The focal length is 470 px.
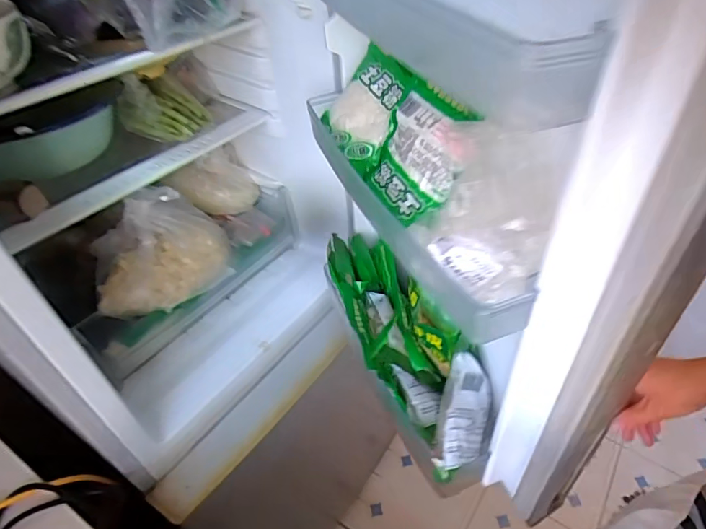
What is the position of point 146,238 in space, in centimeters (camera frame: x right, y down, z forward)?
(-30.6, -4.2, 77.7)

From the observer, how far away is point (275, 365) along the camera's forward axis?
81.2cm

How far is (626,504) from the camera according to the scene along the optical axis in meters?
1.17

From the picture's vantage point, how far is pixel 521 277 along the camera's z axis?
14.26 inches

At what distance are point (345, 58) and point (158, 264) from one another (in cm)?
42.8

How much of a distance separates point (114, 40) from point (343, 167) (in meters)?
0.35

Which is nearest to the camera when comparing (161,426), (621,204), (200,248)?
(621,204)

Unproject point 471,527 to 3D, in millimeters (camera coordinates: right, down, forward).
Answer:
(314, 678, 1208)

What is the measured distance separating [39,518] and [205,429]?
19.6 centimetres

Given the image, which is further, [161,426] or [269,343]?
[269,343]

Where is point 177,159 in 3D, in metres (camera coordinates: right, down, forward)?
(-0.239, -0.150, 0.704)

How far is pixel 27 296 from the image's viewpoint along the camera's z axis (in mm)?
475

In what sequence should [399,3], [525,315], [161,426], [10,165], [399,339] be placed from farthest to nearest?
[161,426] > [10,165] > [399,339] > [399,3] > [525,315]

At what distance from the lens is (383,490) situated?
50.05 inches

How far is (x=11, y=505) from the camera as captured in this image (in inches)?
24.27

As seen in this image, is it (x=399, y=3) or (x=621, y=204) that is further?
(x=399, y=3)

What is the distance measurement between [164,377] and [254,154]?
0.40 metres

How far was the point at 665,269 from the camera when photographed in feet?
0.88

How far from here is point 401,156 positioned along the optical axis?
1.529 feet

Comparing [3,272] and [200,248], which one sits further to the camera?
[200,248]

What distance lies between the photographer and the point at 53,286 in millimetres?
702

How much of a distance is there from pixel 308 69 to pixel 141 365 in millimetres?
508

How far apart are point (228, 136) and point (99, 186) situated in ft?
0.62
